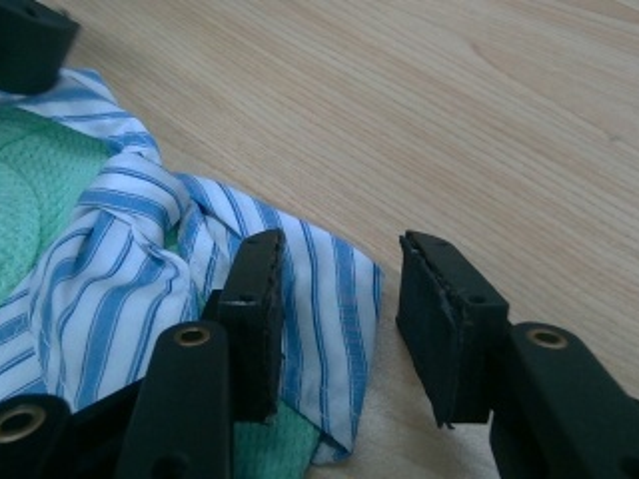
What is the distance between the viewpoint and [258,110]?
0.14 meters

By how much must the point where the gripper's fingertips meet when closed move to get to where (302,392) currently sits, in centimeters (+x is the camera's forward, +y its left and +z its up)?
(-1.7, 0.9, -2.5)

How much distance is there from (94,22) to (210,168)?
90mm

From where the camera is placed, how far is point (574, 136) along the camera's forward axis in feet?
0.46

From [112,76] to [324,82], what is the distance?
0.08 meters

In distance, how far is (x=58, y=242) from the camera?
0.329 feet

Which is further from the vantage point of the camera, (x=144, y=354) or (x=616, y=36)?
(x=616, y=36)

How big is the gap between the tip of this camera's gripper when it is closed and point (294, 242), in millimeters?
15

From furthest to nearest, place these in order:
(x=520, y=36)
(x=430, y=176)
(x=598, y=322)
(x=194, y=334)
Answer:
(x=520, y=36) → (x=430, y=176) → (x=598, y=322) → (x=194, y=334)

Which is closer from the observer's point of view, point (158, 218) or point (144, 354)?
point (144, 354)

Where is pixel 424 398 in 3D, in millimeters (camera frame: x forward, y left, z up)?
(103, -25, -37)

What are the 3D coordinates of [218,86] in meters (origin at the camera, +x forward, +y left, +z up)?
(0.150, 0.035, 0.053)

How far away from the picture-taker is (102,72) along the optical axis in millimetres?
153

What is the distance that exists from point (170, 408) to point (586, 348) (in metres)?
0.06

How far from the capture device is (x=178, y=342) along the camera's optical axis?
65 millimetres

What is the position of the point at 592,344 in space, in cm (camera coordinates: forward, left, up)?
(10.9, -6.7, -2.6)

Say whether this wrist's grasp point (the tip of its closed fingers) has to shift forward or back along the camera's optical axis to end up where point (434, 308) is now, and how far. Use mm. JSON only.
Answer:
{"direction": "back", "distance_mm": 33}

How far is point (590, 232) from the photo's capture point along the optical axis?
0.12 m

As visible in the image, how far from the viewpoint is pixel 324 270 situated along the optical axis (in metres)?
0.11

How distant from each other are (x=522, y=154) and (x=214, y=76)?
106 mm

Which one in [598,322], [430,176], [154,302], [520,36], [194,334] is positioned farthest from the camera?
[520,36]

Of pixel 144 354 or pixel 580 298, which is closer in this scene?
pixel 144 354

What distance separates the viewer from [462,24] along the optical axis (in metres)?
0.16

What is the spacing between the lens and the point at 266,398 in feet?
0.24

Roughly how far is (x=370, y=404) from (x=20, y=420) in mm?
71

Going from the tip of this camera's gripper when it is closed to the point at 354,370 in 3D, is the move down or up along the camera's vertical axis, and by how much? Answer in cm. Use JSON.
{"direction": "down", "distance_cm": 2.2}

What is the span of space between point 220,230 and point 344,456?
6.2cm
